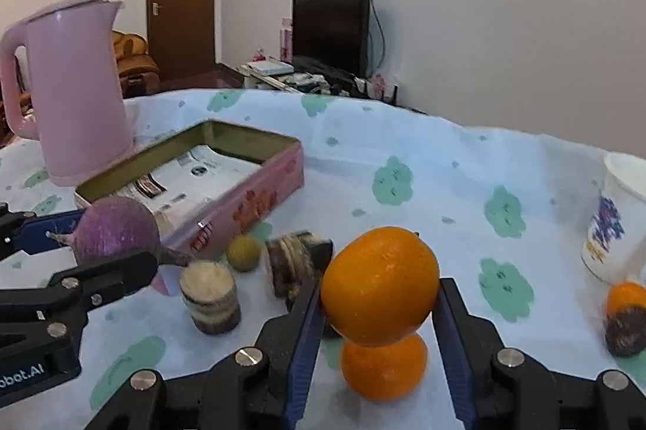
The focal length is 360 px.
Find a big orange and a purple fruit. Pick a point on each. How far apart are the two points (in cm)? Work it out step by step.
Big orange: at (379, 284), depth ≈ 10.2 cm
Purple fruit: at (115, 226), depth ≈ 13.1 cm
Difference across the image ≈ 11.9 cm
Depth difference = 13.1 - 10.2 = 2.9 cm
Distance = √(difference across the image² + depth difference²) = √(11.9² + 2.9²) = 12.2 cm
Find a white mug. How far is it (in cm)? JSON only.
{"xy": [634, 242], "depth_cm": 24.1}
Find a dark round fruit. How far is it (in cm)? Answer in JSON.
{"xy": [628, 335], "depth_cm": 19.4}
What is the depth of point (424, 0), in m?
1.50
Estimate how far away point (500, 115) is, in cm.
139.6
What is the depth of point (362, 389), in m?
0.17
